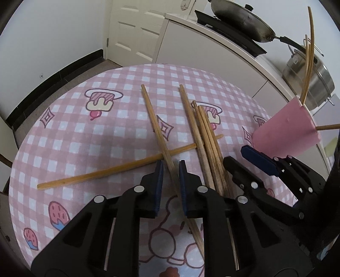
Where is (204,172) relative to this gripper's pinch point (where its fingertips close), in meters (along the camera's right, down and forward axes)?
(0.037, 0.010, 0.005)

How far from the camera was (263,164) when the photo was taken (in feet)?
0.398

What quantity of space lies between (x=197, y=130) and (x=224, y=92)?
0.434 feet

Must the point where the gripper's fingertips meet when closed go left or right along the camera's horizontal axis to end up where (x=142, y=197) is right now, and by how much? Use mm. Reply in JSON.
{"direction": "left", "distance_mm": 18}

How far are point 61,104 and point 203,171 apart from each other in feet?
0.641

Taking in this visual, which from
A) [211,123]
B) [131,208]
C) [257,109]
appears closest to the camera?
[131,208]

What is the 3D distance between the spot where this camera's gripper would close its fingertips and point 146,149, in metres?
0.030

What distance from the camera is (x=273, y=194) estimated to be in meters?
0.148

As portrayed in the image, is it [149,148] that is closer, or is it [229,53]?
[149,148]

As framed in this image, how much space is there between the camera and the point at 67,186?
8.6 cm

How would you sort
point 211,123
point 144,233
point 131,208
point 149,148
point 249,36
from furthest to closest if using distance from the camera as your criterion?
point 249,36, point 211,123, point 149,148, point 144,233, point 131,208

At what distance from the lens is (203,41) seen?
13.09 inches

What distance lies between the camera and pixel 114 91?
159 millimetres

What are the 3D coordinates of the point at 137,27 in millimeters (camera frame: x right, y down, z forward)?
(-293, -893, 850)

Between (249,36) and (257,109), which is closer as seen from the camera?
(257,109)

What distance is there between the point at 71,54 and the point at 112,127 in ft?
4.671

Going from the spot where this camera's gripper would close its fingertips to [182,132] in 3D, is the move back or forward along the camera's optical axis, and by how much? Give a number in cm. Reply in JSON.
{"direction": "forward", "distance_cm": 2.7}

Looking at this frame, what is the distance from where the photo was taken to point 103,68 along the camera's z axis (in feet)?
3.869

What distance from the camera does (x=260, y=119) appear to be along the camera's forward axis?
9.30 inches

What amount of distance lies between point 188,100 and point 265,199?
155mm

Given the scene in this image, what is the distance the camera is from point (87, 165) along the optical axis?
0.104 meters

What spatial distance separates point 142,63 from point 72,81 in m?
0.751

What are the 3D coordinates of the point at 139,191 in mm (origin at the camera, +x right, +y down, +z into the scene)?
(-20, 38, 76)

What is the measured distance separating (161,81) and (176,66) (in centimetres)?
6.8

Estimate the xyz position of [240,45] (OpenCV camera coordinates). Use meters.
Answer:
(0.235, -0.292, 0.327)

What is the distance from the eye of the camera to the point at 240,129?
19.5cm
